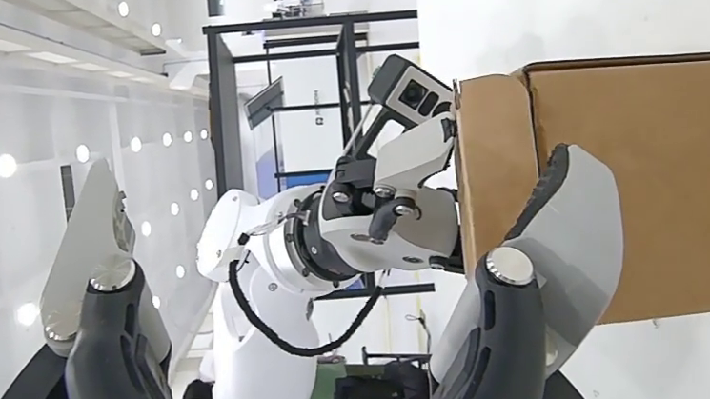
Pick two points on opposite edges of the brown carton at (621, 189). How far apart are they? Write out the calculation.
Real span: about 8.4 cm
Opposite edges: (611, 59), (631, 319)
Span in the image = sqrt((631 - 611)^2 + (319 - 59)^2) = 261 px
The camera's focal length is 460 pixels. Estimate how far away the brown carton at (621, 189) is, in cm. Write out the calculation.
Depth = focal length * real span / span in the image = 460 * 8.4 / 261 = 14.8 cm
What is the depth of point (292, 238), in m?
0.298
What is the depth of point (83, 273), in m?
0.093
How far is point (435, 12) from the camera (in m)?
0.501
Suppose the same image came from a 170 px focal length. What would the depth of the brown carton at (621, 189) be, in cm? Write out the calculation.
Depth = focal length * real span / span in the image = 170 * 8.4 / 261 = 5.5 cm
